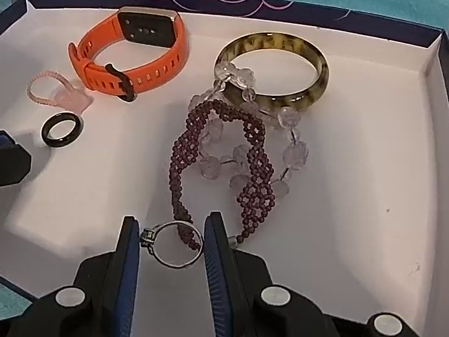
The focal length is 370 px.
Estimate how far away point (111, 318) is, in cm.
7.5
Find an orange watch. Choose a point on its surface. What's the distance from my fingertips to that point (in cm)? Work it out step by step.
Where the fingertips would meet: pixel (172, 237), depth ≈ 12.9 cm
Orange watch: pixel (137, 24), depth ≈ 22.3 cm
Forward = object depth - fingertip depth = 22.3 - 12.9 = 9.4 cm
Right of the fingertips ≈ -2.1 cm
Down from the fingertips ≈ -10.5 cm
Straight-line distance = √(forward² + right² + down²) = √(9.4² + (-2.1)² + (-10.5)²) = 14.2 cm
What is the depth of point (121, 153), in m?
0.18
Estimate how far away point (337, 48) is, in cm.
19.3
